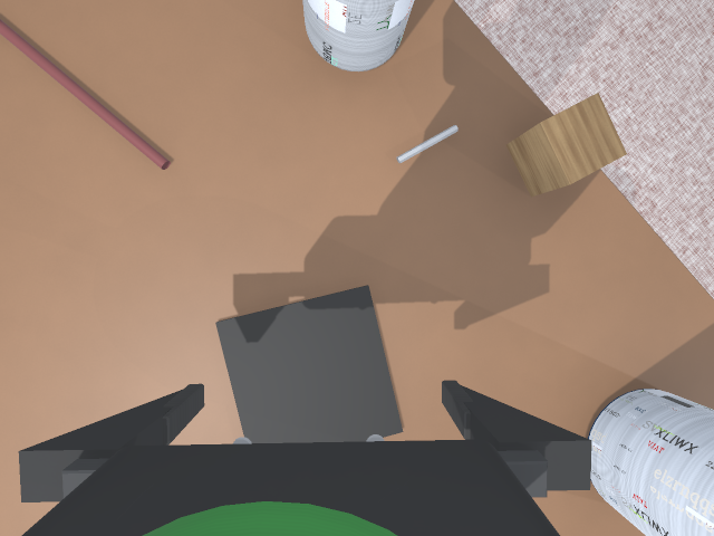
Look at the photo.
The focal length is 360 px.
Query: i need the depth for the cube @ (567, 146)
A: 8 cm B: 17 cm
Result: B: 17 cm
Query: Depth to the tile @ (311, 371), please.
A: 19 cm B: 13 cm
Result: A: 19 cm
Query: Please determine how far apart the tile @ (311, 371) and the cube @ (567, 146) are.
A: 25 cm B: 17 cm
Result: B: 17 cm
